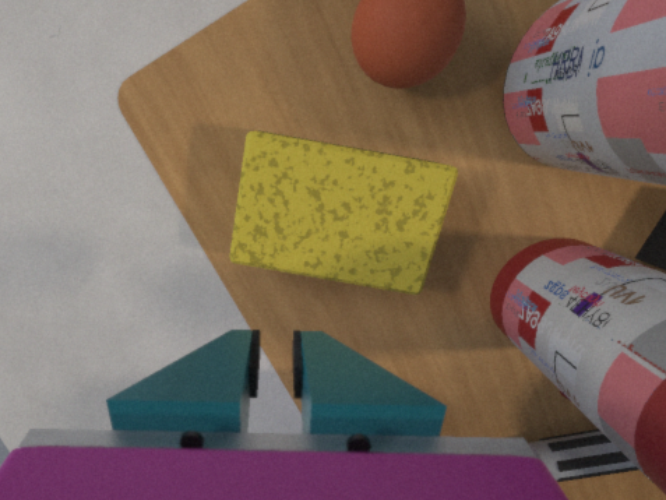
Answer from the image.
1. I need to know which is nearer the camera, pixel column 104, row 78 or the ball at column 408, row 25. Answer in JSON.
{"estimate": "ball at column 408, row 25"}
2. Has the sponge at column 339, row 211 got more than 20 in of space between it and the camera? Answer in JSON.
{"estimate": false}
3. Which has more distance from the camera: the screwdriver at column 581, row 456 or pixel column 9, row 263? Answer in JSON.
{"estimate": "screwdriver at column 581, row 456"}
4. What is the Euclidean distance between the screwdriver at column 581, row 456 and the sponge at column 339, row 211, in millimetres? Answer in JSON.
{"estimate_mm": 194}
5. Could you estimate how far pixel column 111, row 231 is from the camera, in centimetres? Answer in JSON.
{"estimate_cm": 21.5}
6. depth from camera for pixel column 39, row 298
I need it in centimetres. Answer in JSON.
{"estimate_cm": 22.1}
